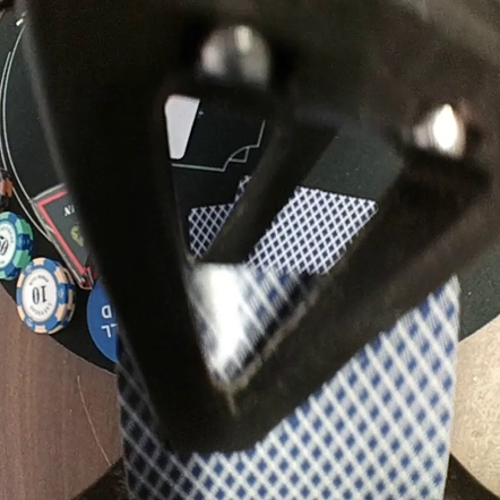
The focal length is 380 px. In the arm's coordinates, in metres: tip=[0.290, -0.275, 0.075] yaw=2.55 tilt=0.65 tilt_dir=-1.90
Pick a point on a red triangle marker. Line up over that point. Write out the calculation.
Red triangle marker: at (62, 223)
Spot straight below the gripper: (287, 437)
Error right in the image ≈ -0.133 m
Error up in the image ≈ 0.077 m
Image right, in the arm's axes = (cos(yaw), sin(yaw)) = (cos(2.55), sin(2.55)) = (-0.830, 0.558)
Image up, in the arm's axes = (-sin(yaw), cos(yaw)) = (-0.558, -0.830)
Move = error right · image right + error up · image up = -0.133 · (-0.830, 0.558) + 0.077 · (-0.558, -0.830) = (0.067, -0.138) m
Target = tip + move = (0.290, -0.275) + (0.067, -0.138) = (0.357, -0.413) m
Distance to move = √(0.067² + (-0.138)²) = 0.153 m
Already lined up (within 0.02 m)? 0.153 ≥ 0.02, so no
